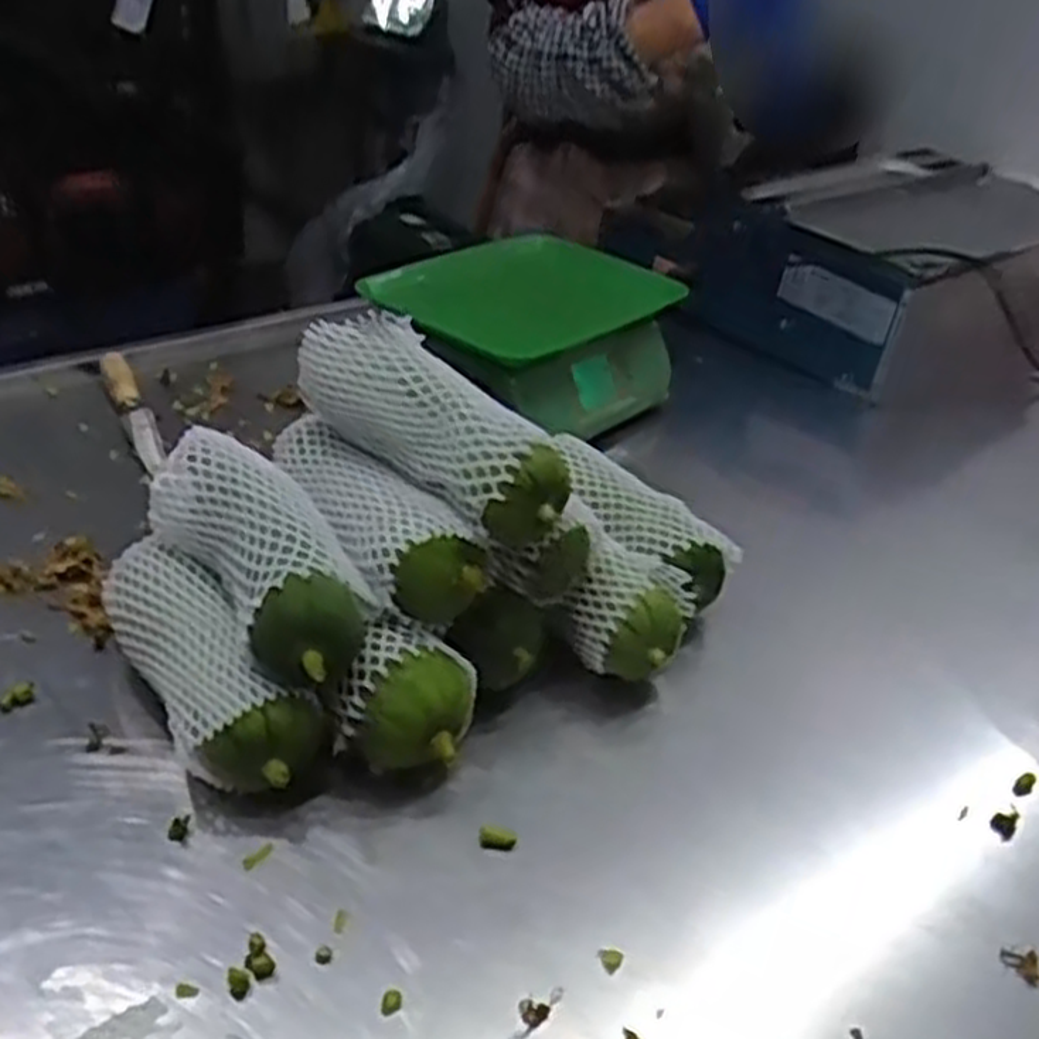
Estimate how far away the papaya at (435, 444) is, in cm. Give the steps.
Opposite edges: (309, 325), (553, 526)
True size ≈ 20.3 cm
Apparent size = √((553 - 309)² + (526 - 325)²) = 316 px
Focal length ≈ 1060 px
Depth = focal length · true size / apparent size = 1060 · 20.3 / 316 = 68.1 cm
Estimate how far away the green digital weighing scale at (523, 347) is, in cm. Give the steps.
Opposite edges: (356, 281), (669, 386)
True size ≈ 32.7 cm
Apparent size = √((669 - 356)² + (386 - 281)²) = 330 px
Depth = focal length · true size / apparent size = 1060 · 32.7 / 330 = 105.0 cm
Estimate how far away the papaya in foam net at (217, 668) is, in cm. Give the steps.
Opposite edges: (111, 565), (291, 782)
True size ≈ 17.2 cm
Apparent size = √((291 - 111)² + (782 - 565)²) = 282 px
Depth = focal length · true size / apparent size = 1060 · 17.2 / 282 = 64.7 cm
